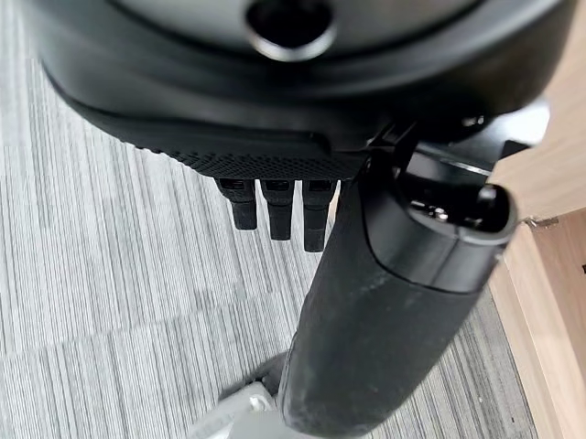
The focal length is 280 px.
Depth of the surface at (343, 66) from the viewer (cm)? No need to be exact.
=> 5 cm
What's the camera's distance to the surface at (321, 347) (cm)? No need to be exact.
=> 8 cm
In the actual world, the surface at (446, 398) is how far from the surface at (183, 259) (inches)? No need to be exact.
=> 25 in
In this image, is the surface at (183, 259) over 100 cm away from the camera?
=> no
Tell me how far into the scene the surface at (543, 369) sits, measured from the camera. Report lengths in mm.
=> 609 mm
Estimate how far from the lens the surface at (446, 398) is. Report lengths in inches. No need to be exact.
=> 24 in
